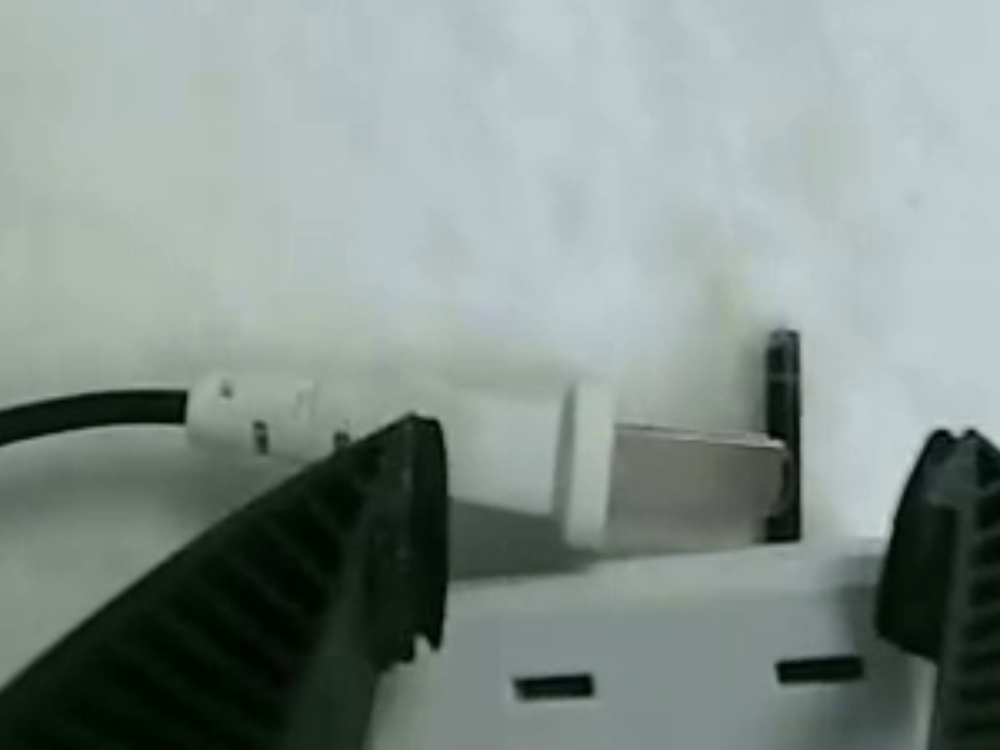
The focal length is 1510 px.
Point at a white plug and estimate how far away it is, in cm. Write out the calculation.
Position in the image: (555, 458)
Edge pixels: (237, 373), (769, 513)
Apparent size = sqrt((769 - 237)^2 + (513 - 373)^2) = 550 px
True size: about 5.3 cm
Distance from the camera = focal length * true size / apparent size = 1510 * 5.3 / 550 = 14.6 cm
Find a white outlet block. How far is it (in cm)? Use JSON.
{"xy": [665, 741], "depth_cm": 12.5}
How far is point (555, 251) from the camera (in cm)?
14.7
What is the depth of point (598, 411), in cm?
13.3
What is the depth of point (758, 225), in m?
0.146
